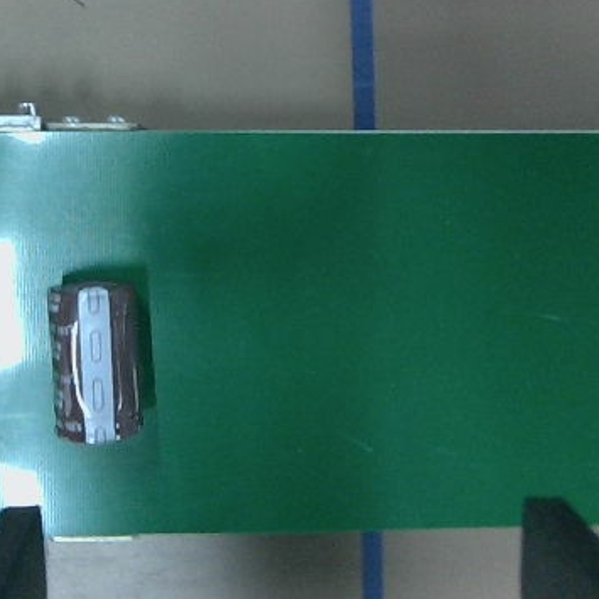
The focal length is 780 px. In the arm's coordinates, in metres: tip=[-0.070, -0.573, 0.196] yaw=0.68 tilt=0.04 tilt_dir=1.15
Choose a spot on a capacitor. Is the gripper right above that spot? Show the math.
Capacitor: at (93, 312)
Going straight down, the gripper lands at: (235, 361)
Gap right in the picture ≈ -0.051 m
Gap up in the picture ≈ 0.022 m
Picture right, in the arm's axes = (cos(yaw), sin(yaw)) = (cos(0.68), sin(0.68)) = (0.778, 0.629)
Picture up, in the arm's axes = (-sin(yaw), cos(yaw)) = (-0.629, 0.778)
Move = gap right × picture right + gap up × picture up = -0.051 × (0.778, 0.629) + 0.022 × (-0.629, 0.778) = (-0.054, -0.015) m
Goal = tip + move = (-0.070, -0.573) + (-0.054, -0.015) = (-0.124, -0.588) m
Distance to move = √((-0.054)² + (-0.015)²) = 0.056 m
Lined up (within 0.02 m)? 0.056 ≥ 0.02, so no
